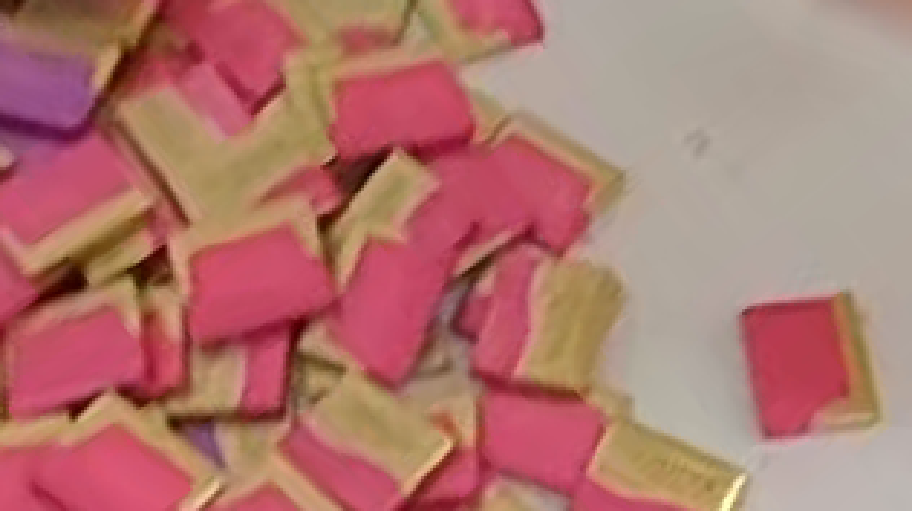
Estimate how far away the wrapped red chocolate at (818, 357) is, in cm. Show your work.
Opposite edges: (798, 298), (820, 433)
Physical size ≈ 3.6 cm
Size in the image = √((820 - 798)² + (433 - 298)²) = 137 px
Focal length ≈ 1740 px
Distance = focal length · physical size / size in the image = 1740 · 3.6 / 137 = 45.7 cm
